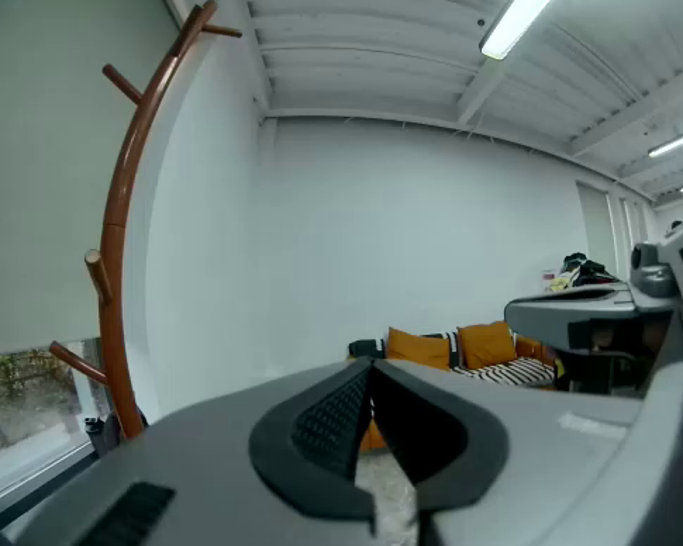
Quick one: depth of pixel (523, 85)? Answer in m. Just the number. 1.10
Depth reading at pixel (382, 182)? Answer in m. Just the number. 1.81
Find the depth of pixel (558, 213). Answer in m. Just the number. 1.79
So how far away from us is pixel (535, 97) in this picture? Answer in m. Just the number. 1.18
